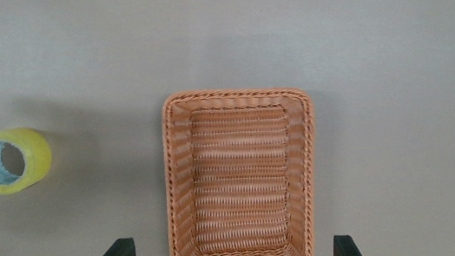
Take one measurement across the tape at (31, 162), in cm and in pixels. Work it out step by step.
Actual size ~ 10.9 cm
Opposite edges: (14, 128), (14, 193)
Apparent size = 193 - 128 = 65 px
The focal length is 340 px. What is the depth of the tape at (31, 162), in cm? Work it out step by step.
Depth = focal length * actual size / apparent size = 340 * 10.9 / 65 = 57.0 cm
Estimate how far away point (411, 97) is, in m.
0.605
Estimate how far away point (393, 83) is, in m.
0.602
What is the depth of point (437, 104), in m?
0.607
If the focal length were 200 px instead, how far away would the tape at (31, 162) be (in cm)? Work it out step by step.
Depth = focal length * actual size / apparent size = 200 * 10.9 / 65 = 33.5 cm
